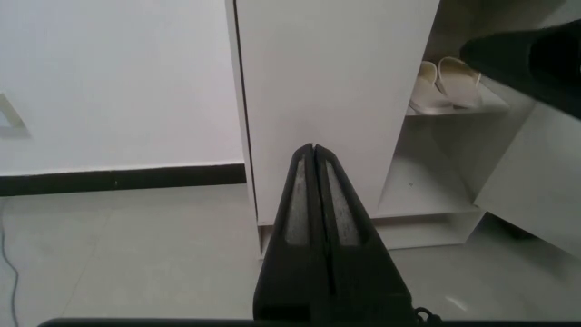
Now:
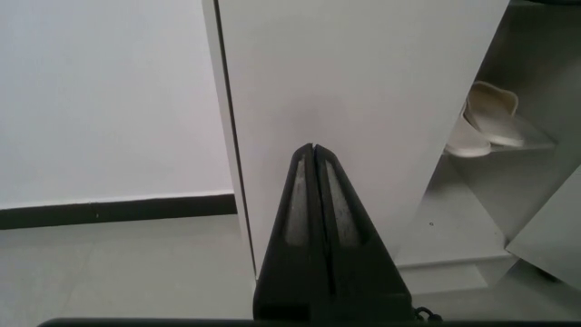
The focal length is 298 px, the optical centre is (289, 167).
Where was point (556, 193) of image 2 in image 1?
[508, 147]
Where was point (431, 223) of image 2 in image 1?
[410, 183]
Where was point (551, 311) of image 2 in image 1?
[514, 260]
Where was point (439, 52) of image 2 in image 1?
[398, 17]
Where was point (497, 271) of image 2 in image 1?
[467, 224]
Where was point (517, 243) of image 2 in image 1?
[483, 197]
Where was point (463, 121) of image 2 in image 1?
[433, 88]
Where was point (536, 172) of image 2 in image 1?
[496, 133]
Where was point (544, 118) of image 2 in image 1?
[500, 87]
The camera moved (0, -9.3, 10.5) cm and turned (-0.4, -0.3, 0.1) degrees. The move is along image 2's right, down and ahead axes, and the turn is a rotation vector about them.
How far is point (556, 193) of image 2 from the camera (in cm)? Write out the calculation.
Same point in image 1: (508, 147)
Lens distortion: small
With the camera's turn undone = (508, 147) rotated by (0.4, 0.3, -0.1) degrees = (510, 144)
Parallax in y = 144 - 193 = -49 px
Pixels from centre = 144 - 167 = -23 px
Depth = (focal length * move down - pixels from centre * move ahead) / parallax = (298 * (-9.3) - (-23) * 10.5) / (-49) = (-2771.4 - (-241.5)) / (-49) = -2529.9 / (-49) = 51.6 cm
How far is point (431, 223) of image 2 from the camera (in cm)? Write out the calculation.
Same point in image 1: (410, 183)
Lens distortion: small
With the camera's turn undone = (410, 183) rotated by (0.4, 0.3, -0.1) degrees = (412, 181)
Parallax in y = 181 - 223 = -42 px
Pixels from centre = 181 - 167 = 14 px
Depth = (focal length * move down - pixels from centre * move ahead) / parallax = (298 * (-9.3) - 14 * 10.5) / (-42) = (-2771.4 - 147) / (-42) = -2918.4 / (-42) = 69.5 cm
